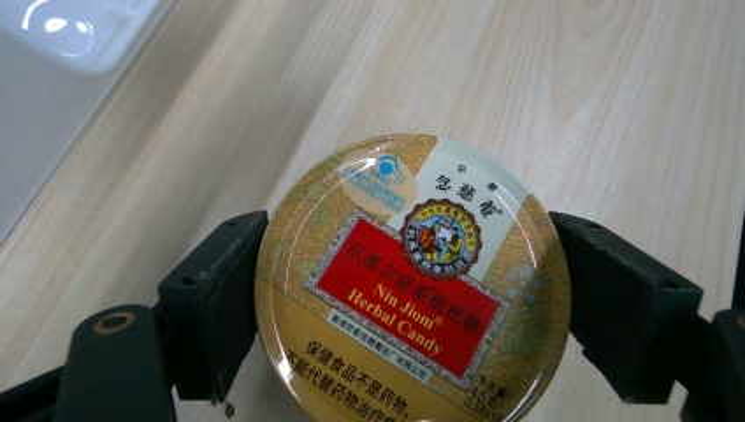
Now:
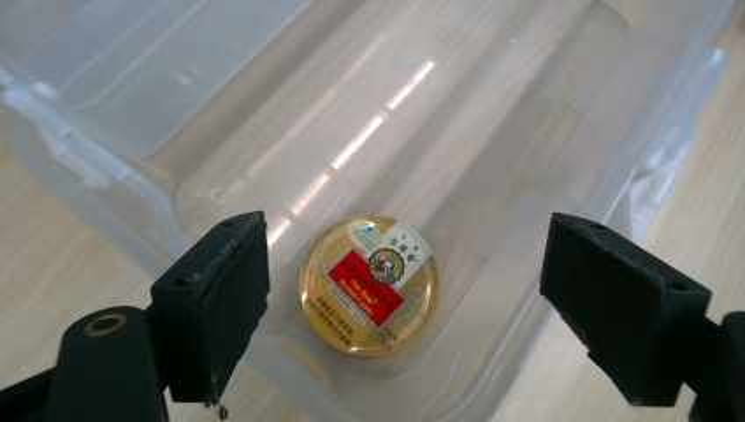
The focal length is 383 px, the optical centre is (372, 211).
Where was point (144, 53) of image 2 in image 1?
out of view
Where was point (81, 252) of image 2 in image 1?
out of view
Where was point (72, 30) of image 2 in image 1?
out of view
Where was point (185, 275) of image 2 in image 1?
on the gripper
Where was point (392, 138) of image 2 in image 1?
out of view
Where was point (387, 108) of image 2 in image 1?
out of view
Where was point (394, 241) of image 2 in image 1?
moved
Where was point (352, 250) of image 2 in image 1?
moved
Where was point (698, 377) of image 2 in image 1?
on the gripper
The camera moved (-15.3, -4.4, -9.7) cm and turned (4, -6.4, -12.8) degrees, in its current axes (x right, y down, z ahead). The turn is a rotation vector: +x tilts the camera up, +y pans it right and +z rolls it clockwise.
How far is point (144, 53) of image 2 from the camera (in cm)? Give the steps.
In image 1: out of view, so can't triangulate
Estimated depth: about 25.3 cm
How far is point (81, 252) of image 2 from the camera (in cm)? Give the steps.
In image 1: out of view, so can't triangulate
Estimated depth: about 21.4 cm
